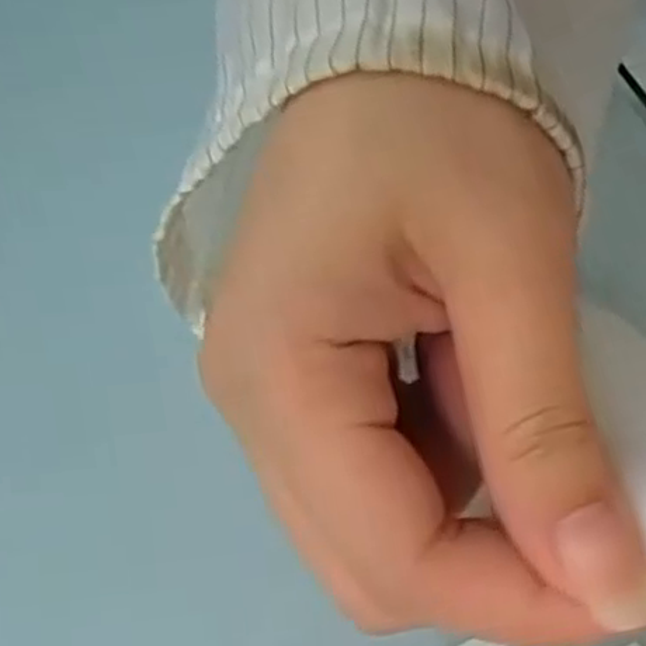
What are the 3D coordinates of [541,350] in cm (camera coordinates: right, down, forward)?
(3.5, 0.4, 14.6)

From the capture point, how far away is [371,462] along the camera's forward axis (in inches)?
5.82

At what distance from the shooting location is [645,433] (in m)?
0.17

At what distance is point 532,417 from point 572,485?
0.01 m

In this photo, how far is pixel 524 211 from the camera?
0.473 ft

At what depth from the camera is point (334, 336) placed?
0.15 meters

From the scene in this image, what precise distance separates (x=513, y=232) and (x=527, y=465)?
37 millimetres

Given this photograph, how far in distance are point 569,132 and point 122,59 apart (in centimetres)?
20.8

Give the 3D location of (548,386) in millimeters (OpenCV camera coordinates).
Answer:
(36, 10, 147)

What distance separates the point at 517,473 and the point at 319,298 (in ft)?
0.14

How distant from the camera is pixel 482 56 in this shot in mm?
149

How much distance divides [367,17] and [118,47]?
0.627ft

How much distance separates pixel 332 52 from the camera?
0.15 m

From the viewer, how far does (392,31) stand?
151 mm

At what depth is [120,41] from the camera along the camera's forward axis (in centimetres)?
32.3

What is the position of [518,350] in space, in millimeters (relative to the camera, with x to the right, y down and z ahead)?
(31, 4, 146)

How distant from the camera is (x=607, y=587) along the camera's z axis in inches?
5.60
